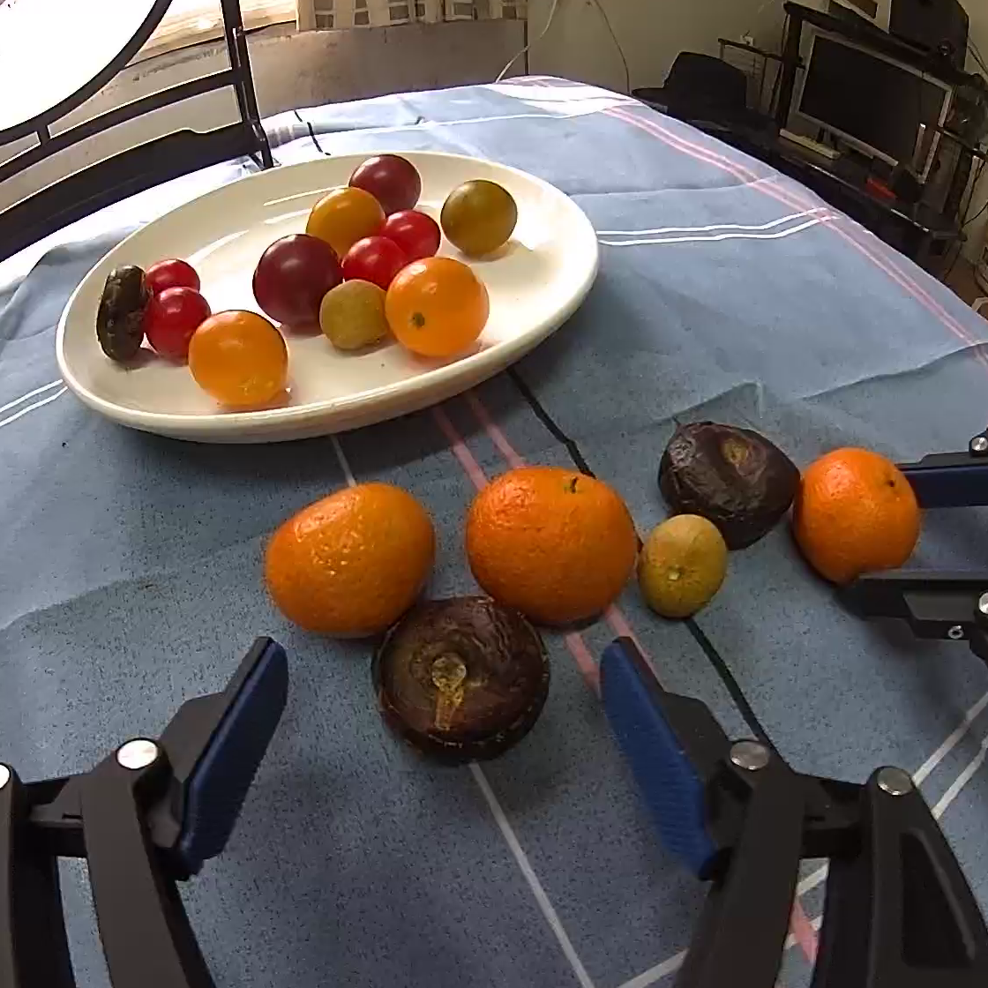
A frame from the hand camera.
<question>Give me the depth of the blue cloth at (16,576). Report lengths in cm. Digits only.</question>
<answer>15.3</answer>
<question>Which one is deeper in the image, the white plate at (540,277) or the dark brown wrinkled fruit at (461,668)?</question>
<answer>white plate</answer>
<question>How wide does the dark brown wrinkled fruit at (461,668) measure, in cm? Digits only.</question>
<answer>3.9</answer>
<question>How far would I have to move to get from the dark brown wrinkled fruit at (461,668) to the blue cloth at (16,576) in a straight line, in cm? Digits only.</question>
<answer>16.5</answer>
